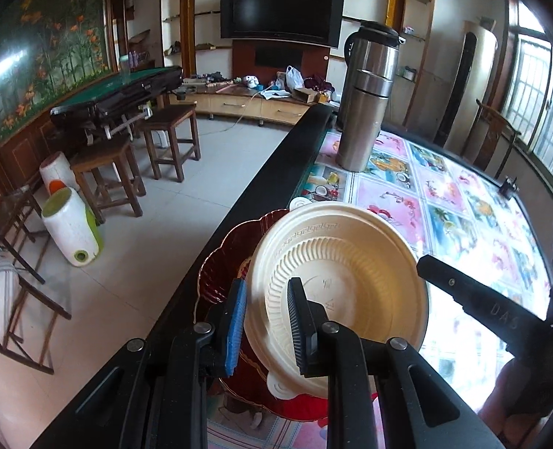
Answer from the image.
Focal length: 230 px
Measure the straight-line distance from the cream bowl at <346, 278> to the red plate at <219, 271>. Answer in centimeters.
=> roughly 10.9 centimeters
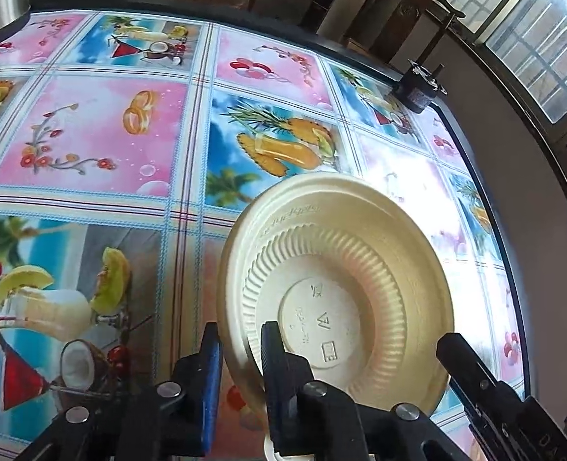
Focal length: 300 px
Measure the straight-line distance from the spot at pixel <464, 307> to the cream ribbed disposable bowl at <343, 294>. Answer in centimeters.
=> roughly 15.6 centimeters
